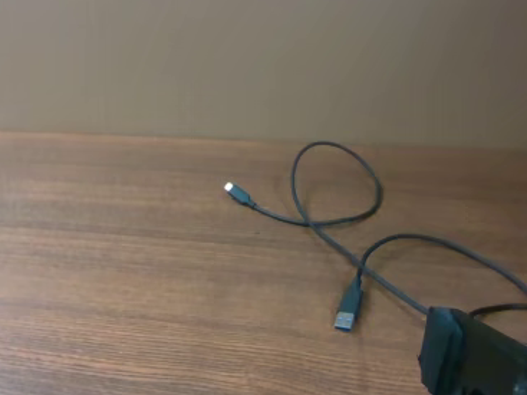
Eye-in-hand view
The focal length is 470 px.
depth of the small plug near (x=349, y=308) (mm)	338
the small plug near (x=349, y=308) side-to-side offset (mm; use signs: + is left)	-101
